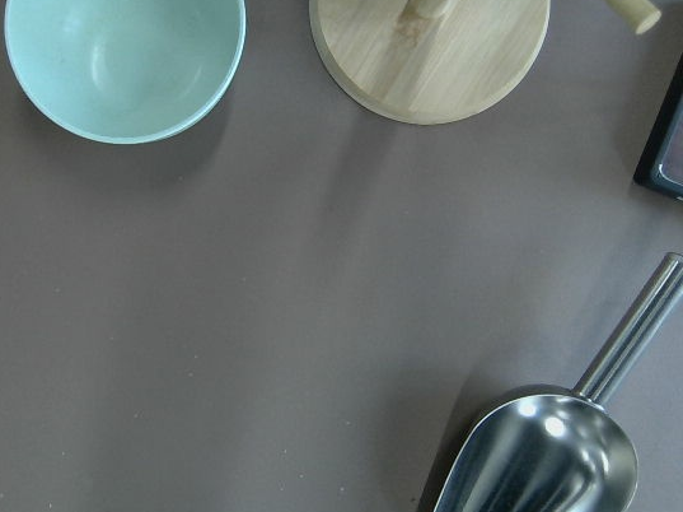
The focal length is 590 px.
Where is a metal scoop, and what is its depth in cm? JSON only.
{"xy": [543, 478], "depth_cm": 34.5}
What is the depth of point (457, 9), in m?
0.37
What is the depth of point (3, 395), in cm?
38.2
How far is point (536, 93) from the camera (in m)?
0.38
